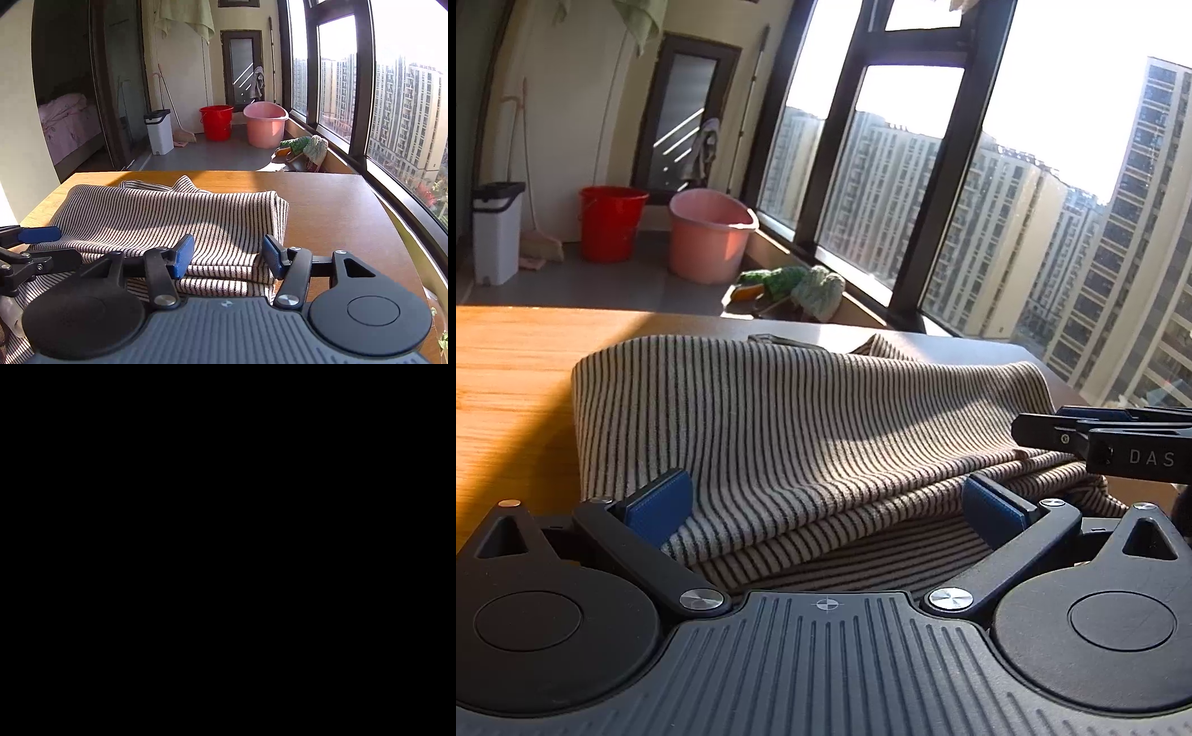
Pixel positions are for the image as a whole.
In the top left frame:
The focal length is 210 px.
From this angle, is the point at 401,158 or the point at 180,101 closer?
the point at 401,158

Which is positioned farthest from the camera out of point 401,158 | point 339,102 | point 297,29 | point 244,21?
point 244,21

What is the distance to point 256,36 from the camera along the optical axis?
1.773 m

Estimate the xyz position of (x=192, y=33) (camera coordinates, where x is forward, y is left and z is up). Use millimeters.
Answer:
(1694, 345, 1619)

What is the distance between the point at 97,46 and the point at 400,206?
198.7cm

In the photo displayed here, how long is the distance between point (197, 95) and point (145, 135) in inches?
28.19

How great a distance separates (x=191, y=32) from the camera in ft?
5.546

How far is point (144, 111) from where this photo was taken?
2067 millimetres

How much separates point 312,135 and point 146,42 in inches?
74.79

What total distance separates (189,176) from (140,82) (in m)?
2.118

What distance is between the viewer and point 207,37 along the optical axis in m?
1.513

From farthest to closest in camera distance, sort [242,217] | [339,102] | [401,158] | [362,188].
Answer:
[339,102], [401,158], [362,188], [242,217]

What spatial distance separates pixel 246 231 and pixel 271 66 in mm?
2293

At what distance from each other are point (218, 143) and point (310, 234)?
191.2 centimetres

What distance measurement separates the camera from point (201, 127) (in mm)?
2212

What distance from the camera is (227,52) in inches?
74.13

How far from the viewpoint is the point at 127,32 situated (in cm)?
153.0

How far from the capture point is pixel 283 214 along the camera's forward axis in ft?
0.545

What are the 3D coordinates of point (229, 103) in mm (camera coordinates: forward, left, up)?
(2180, -37, 959)

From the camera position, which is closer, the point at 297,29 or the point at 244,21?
the point at 297,29

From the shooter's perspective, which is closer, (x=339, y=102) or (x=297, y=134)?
(x=339, y=102)

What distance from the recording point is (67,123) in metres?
1.407

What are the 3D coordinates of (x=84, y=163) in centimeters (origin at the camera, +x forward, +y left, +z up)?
(178.1, 144.3, 27.5)
